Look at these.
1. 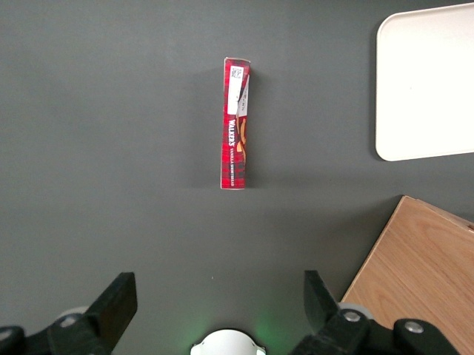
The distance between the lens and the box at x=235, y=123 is 18.6 inches.
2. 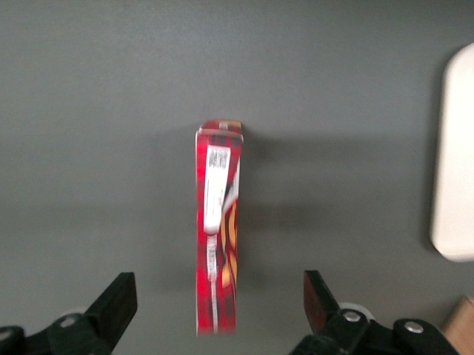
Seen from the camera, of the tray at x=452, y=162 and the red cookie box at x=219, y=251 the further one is the tray.
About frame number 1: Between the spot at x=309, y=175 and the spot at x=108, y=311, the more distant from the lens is the spot at x=309, y=175.
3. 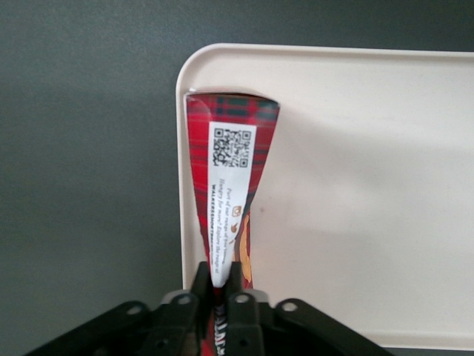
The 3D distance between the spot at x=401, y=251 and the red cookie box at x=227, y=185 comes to 8.3 inches.
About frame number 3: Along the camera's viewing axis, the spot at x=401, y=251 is 10.2 inches out.
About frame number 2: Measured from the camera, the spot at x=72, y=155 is 13.6 inches away.
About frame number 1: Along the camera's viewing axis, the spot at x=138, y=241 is 25.3 inches out.
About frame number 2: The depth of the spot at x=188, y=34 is 12.2 inches.
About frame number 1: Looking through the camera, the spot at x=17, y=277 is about 26.5 inches away.
